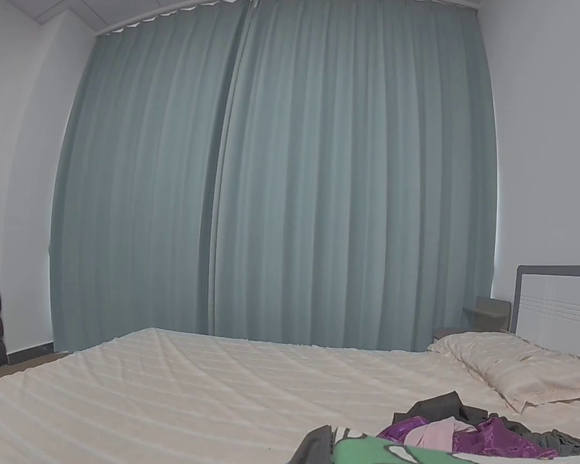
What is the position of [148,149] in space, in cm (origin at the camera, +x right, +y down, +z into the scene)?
(-100.0, -60.6, 190.6)

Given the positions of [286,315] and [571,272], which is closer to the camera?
[571,272]

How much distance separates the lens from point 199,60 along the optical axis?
194.4cm

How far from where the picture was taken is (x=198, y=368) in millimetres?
891

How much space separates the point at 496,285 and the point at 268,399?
1.482 m

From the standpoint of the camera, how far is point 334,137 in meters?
1.681

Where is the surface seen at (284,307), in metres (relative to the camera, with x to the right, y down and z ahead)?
(-0.037, 0.438, 1.595)

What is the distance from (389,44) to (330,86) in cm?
55.9

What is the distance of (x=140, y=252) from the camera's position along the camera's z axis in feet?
5.953

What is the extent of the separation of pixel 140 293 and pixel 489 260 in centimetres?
230.3

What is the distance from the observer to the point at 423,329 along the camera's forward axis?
4.847 ft

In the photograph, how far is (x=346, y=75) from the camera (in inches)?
68.08

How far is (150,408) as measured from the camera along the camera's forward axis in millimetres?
599

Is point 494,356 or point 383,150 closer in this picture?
point 494,356

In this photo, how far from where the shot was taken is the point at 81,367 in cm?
80.6

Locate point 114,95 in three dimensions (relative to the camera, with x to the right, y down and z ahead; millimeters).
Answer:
(-1446, -1161, 2066)

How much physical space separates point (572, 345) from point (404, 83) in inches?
68.83

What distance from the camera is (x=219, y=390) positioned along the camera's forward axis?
73.3cm

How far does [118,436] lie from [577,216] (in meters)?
1.647

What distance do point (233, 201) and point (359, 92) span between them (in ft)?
3.432

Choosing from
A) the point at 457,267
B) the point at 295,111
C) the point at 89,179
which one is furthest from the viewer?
the point at 89,179

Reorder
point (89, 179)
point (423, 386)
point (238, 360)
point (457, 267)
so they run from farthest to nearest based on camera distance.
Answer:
point (89, 179), point (457, 267), point (238, 360), point (423, 386)
